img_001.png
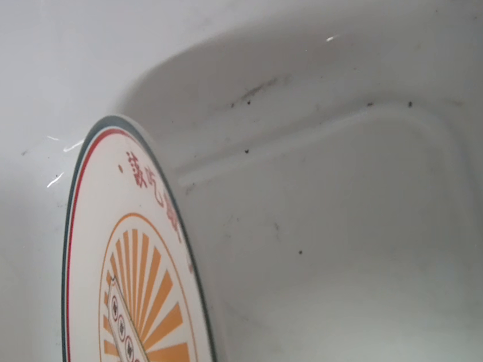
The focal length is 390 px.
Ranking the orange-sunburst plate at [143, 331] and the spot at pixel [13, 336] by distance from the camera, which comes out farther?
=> the spot at pixel [13, 336]
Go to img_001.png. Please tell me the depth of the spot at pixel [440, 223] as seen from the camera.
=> 0.129 meters
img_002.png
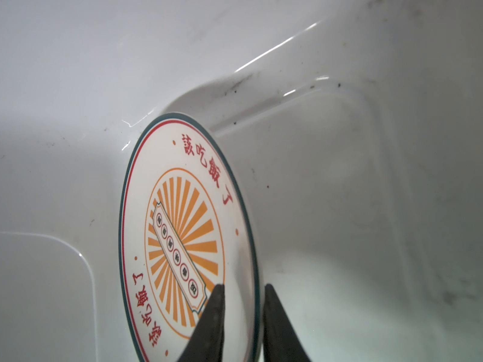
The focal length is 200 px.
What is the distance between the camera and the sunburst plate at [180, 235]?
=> 0.145 meters
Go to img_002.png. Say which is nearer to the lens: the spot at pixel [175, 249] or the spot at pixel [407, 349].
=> the spot at pixel [407, 349]
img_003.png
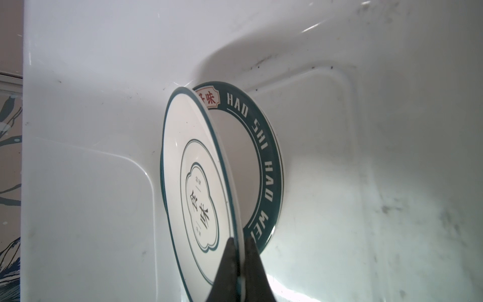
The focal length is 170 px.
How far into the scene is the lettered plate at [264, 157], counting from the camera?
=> 0.137 meters
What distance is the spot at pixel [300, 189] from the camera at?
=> 0.140 meters
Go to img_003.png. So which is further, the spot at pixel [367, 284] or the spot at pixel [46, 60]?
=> the spot at pixel [46, 60]
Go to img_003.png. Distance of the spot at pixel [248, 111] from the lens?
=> 0.144 meters
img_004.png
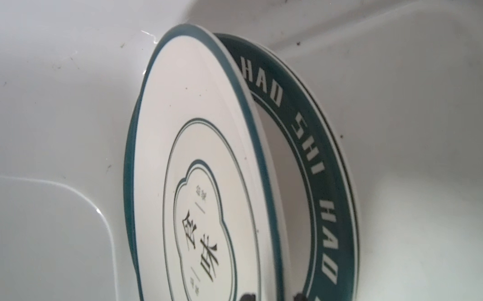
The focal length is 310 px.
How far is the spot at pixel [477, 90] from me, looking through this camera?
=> 0.093 meters
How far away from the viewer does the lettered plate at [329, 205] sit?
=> 0.114 meters
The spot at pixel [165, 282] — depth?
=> 0.195 meters
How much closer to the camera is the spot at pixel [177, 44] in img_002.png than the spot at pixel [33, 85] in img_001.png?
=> 0.057 meters
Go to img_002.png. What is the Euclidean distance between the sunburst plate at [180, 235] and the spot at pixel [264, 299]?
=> 0.082 meters
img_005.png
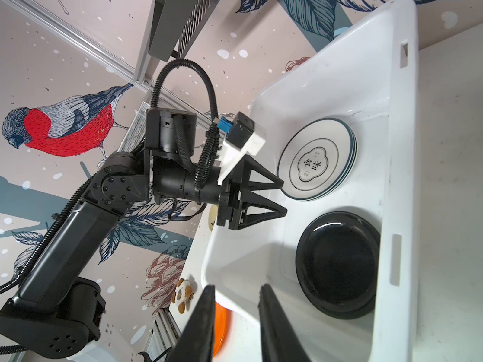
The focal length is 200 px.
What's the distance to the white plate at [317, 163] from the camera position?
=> 0.434 meters
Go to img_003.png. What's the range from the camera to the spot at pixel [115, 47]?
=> 0.151 meters
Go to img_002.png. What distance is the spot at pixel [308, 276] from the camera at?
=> 0.112 meters
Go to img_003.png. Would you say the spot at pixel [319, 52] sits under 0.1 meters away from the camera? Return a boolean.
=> false
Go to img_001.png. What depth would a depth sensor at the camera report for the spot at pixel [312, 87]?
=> 0.156 meters
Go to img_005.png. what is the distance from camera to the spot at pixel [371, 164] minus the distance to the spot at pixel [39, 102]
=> -0.255 meters
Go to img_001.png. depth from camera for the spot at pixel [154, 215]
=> 0.147 meters
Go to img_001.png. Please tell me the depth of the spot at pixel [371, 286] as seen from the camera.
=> 0.137 meters
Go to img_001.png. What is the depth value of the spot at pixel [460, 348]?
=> 0.121 meters
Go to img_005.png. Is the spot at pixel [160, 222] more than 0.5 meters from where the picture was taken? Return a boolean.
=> true
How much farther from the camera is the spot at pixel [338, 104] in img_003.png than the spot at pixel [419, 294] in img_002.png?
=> 0.037 meters
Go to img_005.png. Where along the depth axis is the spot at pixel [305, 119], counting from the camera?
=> 0.504 meters
